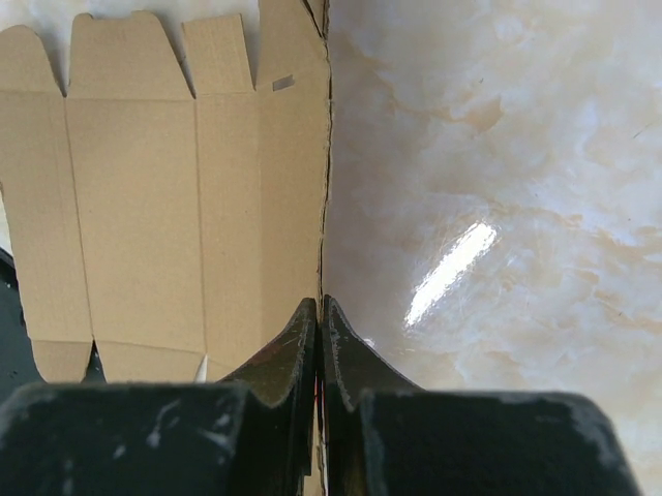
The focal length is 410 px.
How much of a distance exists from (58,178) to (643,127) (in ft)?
1.167

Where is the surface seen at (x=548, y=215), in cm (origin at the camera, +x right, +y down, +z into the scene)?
(12.5, -2.1, 23.1)

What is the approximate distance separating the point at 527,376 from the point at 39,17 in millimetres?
381

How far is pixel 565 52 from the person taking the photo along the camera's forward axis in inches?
8.31

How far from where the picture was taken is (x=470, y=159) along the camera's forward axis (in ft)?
0.757

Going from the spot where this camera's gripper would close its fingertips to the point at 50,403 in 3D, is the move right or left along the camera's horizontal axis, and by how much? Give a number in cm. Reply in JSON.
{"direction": "left", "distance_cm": 1.9}

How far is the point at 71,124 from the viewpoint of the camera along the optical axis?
0.262 m

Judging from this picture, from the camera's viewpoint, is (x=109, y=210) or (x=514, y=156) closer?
(x=514, y=156)

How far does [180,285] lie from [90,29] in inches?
6.65

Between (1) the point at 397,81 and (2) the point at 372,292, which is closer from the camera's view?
(1) the point at 397,81

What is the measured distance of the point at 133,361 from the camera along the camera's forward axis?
30.0cm

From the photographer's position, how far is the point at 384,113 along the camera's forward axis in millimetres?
233

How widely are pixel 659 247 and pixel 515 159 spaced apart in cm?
9.5

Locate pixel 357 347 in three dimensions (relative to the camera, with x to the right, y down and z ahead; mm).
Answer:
(6, 23, 97)

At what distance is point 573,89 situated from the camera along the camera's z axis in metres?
0.214

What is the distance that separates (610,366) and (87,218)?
1.154 feet

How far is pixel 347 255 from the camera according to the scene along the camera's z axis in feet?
0.838

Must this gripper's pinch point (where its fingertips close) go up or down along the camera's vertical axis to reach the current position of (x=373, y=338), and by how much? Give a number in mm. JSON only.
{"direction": "down", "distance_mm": 37}

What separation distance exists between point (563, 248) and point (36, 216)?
13.53 inches

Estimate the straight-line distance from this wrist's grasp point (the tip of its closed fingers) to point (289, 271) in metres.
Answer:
0.115

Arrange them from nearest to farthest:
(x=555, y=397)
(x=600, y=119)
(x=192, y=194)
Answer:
(x=555, y=397) < (x=600, y=119) < (x=192, y=194)

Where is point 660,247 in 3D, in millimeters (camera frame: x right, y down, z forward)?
(185, -2, 225)

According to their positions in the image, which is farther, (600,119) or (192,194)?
(192,194)

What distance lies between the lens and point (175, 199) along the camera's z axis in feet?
0.864

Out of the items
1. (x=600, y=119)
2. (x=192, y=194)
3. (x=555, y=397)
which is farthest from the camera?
(x=192, y=194)

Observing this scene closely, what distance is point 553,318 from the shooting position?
0.798ft

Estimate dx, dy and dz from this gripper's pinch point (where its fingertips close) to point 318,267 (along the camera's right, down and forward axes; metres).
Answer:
(-0.004, -0.010, 0.109)
